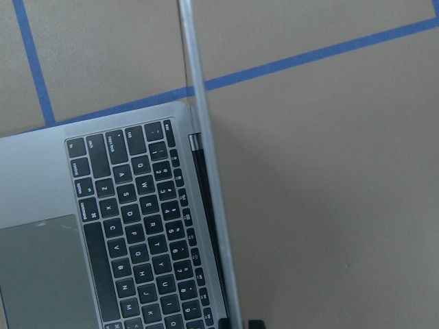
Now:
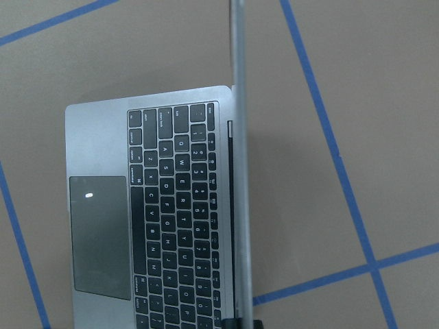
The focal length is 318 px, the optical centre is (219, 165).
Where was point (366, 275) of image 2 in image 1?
out of view
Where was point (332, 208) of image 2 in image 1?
out of view
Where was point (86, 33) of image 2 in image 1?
[219, 112]
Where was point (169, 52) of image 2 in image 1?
[324, 144]
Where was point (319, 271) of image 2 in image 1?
out of view
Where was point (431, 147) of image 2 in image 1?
out of view
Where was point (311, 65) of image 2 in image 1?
out of view
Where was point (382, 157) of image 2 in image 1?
out of view
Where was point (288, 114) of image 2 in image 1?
out of view
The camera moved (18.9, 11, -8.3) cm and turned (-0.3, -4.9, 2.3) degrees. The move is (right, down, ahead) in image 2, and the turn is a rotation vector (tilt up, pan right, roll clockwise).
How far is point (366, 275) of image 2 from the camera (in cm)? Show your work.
Match in image 1: out of view, so can't triangulate
Depth by eye ≈ 36.3 cm
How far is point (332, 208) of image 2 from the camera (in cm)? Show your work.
Match in image 1: out of view, so can't triangulate
Depth by eye ≈ 36.7 cm
